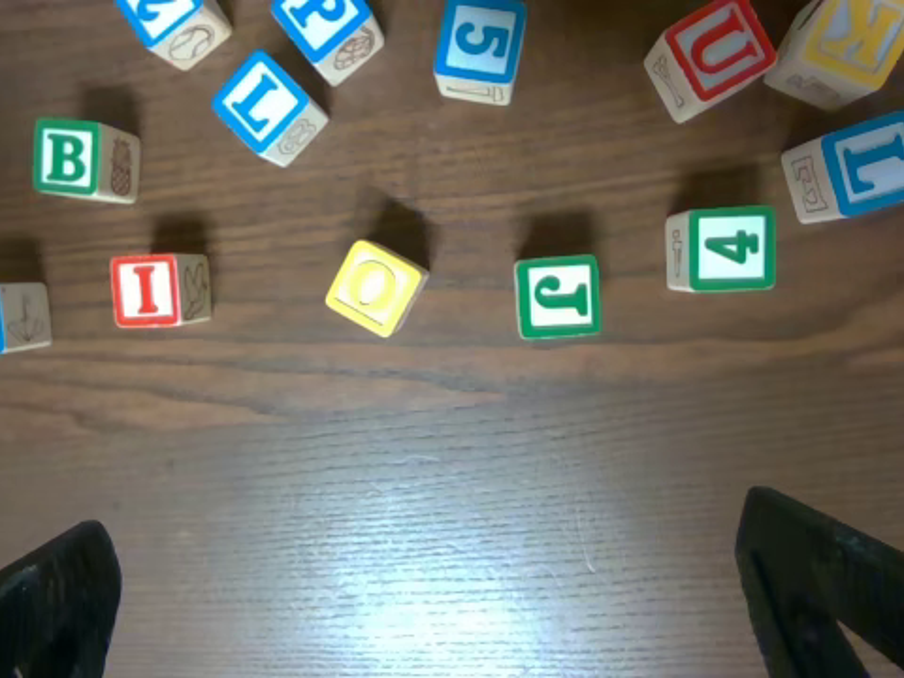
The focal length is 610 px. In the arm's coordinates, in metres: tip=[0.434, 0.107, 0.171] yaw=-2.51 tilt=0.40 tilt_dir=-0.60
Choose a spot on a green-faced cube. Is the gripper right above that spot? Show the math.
Green-faced cube: pixel (718, 238)
Spot straight below the gripper: (465, 394)
Offset right in the image ≈ 0.093 m
Offset up in the image ≈ 0.065 m
Image right, in the arm's axes = (cos(yaw), sin(yaw)) = (cos(-2.51), sin(-2.51)) = (-0.807, -0.590)
Image up, in the arm's axes = (-sin(yaw), cos(yaw)) = (0.590, -0.807)
Move = offset right × image right + offset up × image up = 0.093 × (-0.807, -0.590) + 0.065 × (0.590, -0.807) = (-0.037, -0.107) m
New position = tip + move = (0.434, 0.107) + (-0.037, -0.107) = (0.397, 0.000) m
Length of the move = √((-0.037)² + (-0.107)²) = 0.113 m
Lined up (within 0.02 m)? 0.113 ≥ 0.02, so no
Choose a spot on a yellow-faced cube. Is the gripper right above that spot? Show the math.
Yellow-faced cube: pixel (379, 281)
Spot straight below the gripper: (465, 394)
Offset right in the image ≈ -0.032 m
Offset up in the image ≈ 0.048 m
Image right, in the arm's axes = (cos(yaw), sin(yaw)) = (cos(-2.51), sin(-2.51)) = (-0.807, -0.590)
Image up, in the arm's axes = (-sin(yaw), cos(yaw)) = (0.590, -0.807)
Move = offset right × image right + offset up × image up = -0.032 × (-0.807, -0.590) + 0.048 × (0.590, -0.807) = (0.054, -0.020) m
New position = tip + move = (0.434, 0.107) + (0.054, -0.020) = (0.488, 0.087) m
Length of the move = √(0.054² + (-0.020)²) = 0.058 m
Lined up (within 0.02 m)? 0.058 ≥ 0.02, so no
